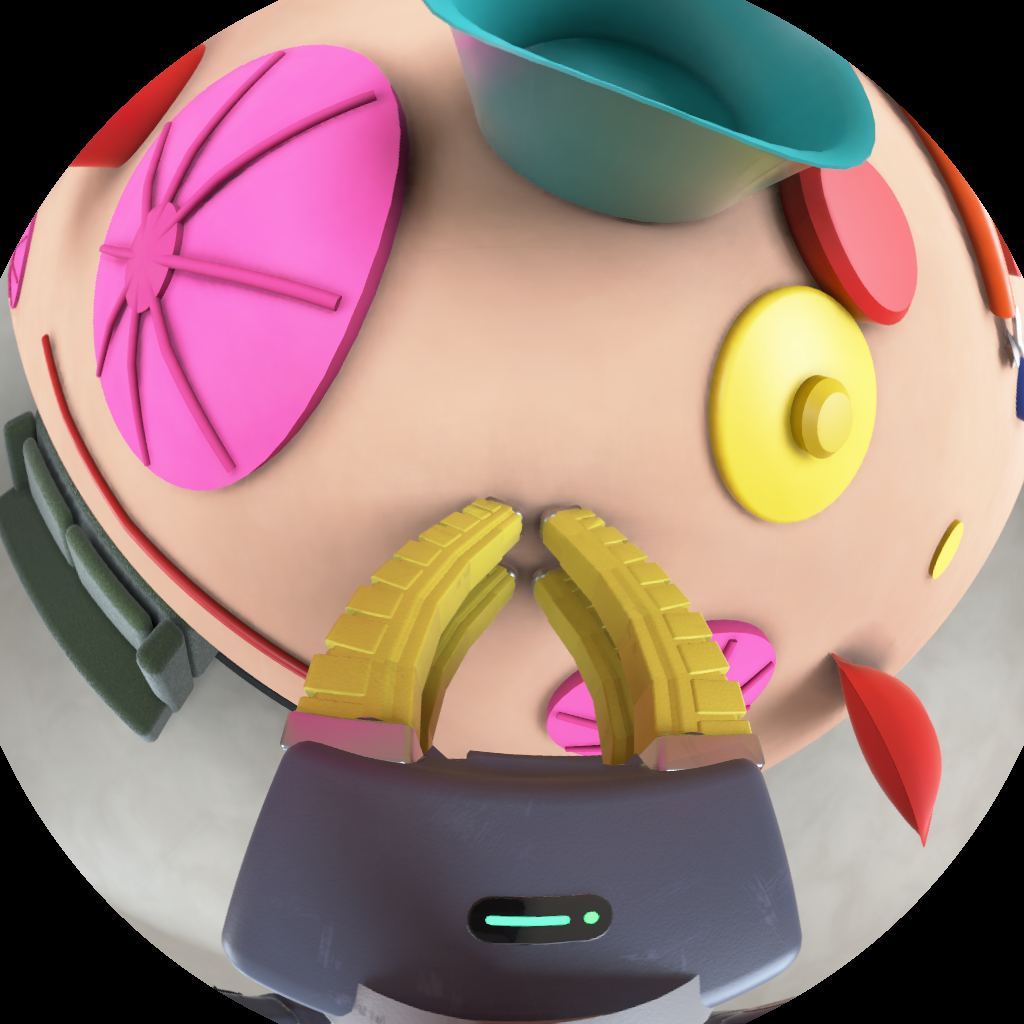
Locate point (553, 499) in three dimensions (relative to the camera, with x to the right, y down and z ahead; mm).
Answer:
(17, -5, 137)

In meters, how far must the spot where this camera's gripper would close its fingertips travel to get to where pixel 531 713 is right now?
0.150

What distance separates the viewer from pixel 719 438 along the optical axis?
0.114m

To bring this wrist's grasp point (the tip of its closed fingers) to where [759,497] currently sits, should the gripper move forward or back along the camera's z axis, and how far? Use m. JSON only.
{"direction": "back", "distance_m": 0.023}

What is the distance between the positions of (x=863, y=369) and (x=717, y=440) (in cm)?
9.8

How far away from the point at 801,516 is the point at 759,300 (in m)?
0.104

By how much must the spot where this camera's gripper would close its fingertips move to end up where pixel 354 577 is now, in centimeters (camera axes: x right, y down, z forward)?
(-9.0, 1.7, 1.7)

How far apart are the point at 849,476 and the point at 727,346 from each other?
4.14 inches

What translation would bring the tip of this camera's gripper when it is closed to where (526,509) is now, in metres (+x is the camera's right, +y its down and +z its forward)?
(-0.001, -0.018, -0.006)

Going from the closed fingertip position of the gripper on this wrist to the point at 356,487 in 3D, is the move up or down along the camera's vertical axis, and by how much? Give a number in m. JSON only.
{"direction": "up", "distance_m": 0.028}

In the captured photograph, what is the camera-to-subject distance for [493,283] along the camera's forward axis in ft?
0.325

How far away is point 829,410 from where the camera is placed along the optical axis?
89mm

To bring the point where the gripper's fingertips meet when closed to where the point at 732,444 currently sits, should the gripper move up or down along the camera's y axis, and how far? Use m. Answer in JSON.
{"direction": "up", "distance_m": 0.044}

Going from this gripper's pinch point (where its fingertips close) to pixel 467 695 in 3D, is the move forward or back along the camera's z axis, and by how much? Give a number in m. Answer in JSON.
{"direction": "forward", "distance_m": 0.064}

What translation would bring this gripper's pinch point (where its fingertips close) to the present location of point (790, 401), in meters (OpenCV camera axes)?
(0.108, -0.063, -0.044)

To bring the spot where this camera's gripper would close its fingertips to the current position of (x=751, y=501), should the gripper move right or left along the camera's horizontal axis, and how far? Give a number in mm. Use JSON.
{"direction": "right", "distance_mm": 99}

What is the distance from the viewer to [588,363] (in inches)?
4.38

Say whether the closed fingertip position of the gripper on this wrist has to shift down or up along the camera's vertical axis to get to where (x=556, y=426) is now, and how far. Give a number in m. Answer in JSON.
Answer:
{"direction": "up", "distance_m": 0.049}

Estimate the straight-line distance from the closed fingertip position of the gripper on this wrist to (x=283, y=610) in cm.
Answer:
17.0

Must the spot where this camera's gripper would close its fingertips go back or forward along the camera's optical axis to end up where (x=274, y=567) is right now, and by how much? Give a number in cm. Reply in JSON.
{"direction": "forward", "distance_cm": 2.0}
